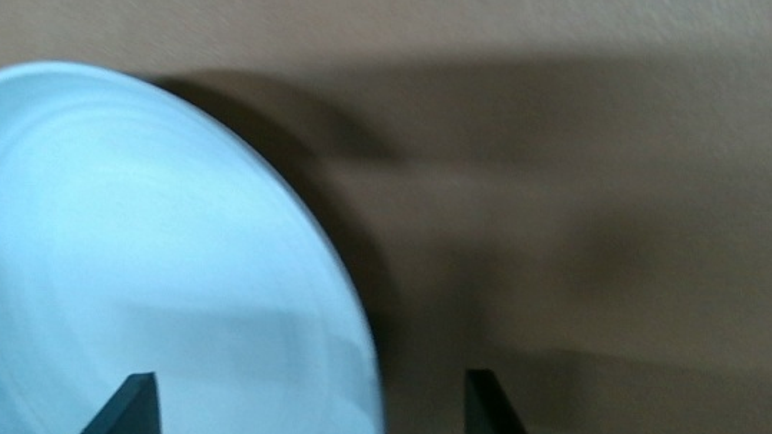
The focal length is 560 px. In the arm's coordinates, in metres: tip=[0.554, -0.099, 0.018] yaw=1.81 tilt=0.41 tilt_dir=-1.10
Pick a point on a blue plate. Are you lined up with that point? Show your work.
Blue plate: at (131, 282)
Where the gripper would land: (331, 361)
Error right in the picture: about -0.081 m
Error up in the picture: about 0.016 m
Picture right, in the arm's axes = (cos(yaw), sin(yaw)) = (cos(1.81), sin(1.81)) = (-0.237, 0.972)
Picture up, in the arm's axes = (-sin(yaw), cos(yaw)) = (-0.972, -0.237)
Move = error right * picture right + error up * picture up = -0.081 * (-0.237, 0.972) + 0.016 * (-0.972, -0.237) = (0.004, -0.083) m
New position = tip + move = (0.554, -0.099) + (0.004, -0.083) = (0.558, -0.182) m
Length of the move = sqrt(0.004^2 + (-0.083)^2) = 0.083 m
Lined up (within 0.02 m)? 0.083 >= 0.02, so no
